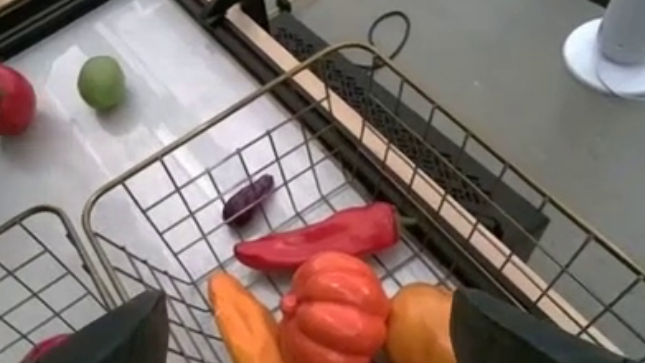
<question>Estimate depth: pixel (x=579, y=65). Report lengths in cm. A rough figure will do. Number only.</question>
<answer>163</answer>
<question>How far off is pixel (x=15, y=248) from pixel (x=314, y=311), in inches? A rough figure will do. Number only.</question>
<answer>12</answer>
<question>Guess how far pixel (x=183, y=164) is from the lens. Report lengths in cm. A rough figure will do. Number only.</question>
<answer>50</answer>
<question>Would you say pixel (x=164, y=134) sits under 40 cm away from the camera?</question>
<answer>nope</answer>
